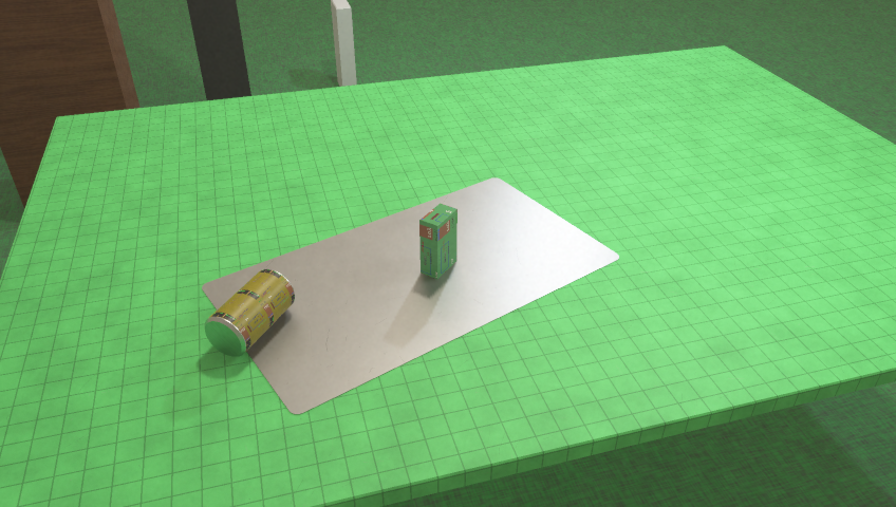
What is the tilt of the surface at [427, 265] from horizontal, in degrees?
about 90 degrees
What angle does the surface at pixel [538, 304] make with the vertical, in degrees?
about 88 degrees
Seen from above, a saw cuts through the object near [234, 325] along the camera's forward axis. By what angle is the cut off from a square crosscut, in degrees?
about 66 degrees
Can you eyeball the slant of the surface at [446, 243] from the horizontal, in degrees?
about 90 degrees
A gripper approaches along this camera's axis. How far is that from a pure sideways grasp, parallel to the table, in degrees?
about 35 degrees
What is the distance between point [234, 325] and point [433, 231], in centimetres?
about 31.2 cm
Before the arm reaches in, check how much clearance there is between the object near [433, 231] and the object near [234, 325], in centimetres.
about 19.8 cm
